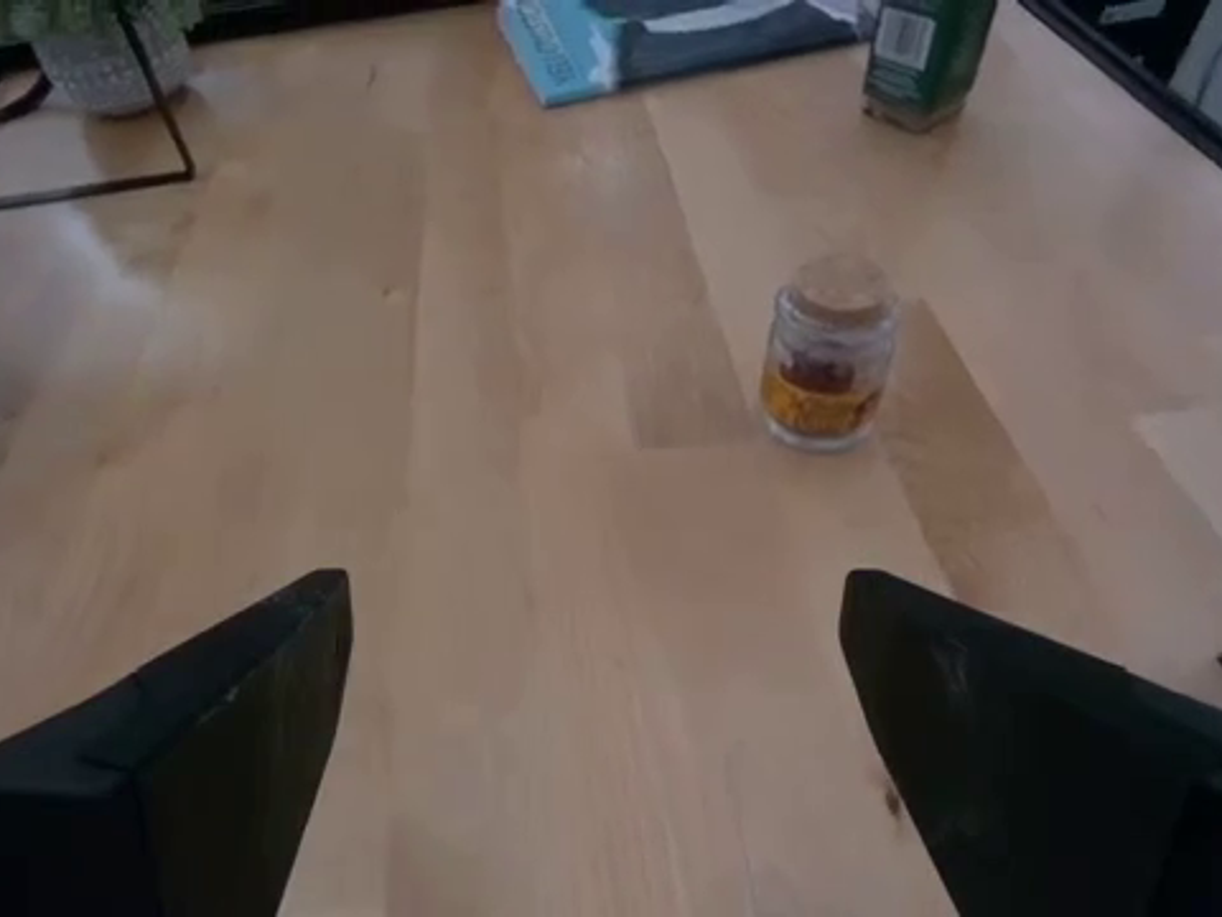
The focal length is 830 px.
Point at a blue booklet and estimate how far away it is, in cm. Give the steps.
Pixel: (596, 47)
Edge pixels: (515, 53), (800, 53)
Apparent span = 800 - 515 = 285 px
Real span: about 17.5 cm
Distance from the camera = focal length * real span / apparent span = 830 * 17.5 / 285 = 51.0 cm
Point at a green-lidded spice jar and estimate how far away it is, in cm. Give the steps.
Pixel: (930, 39)
Edge pixels: (870, 43), (976, 72)
Apparent span = sqrt((976 - 870)^2 + (72 - 43)^2) = 110 px
Real span: about 5.4 cm
Distance from the camera = focal length * real span / apparent span = 830 * 5.4 / 110 = 40.7 cm
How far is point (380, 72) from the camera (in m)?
0.545
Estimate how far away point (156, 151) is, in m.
0.505
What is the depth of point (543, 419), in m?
0.313
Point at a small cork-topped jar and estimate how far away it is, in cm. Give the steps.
Pixel: (833, 334)
Edge pixels: (813, 449), (847, 256)
Apparent span = sqrt((847 - 813)^2 + (449 - 256)^2) = 196 px
Real span: about 6.5 cm
Distance from the camera = focal length * real span / apparent span = 830 * 6.5 / 196 = 27.5 cm
